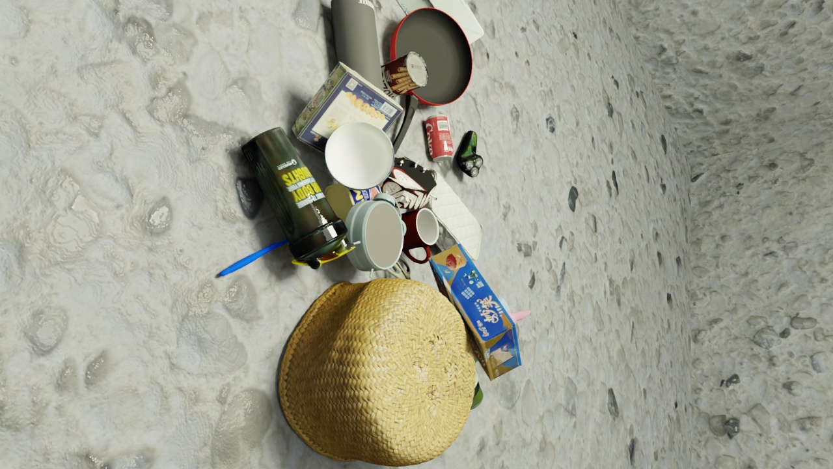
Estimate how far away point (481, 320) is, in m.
1.054
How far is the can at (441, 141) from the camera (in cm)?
133.8
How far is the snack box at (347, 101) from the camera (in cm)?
104.2
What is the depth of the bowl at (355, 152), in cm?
102.5
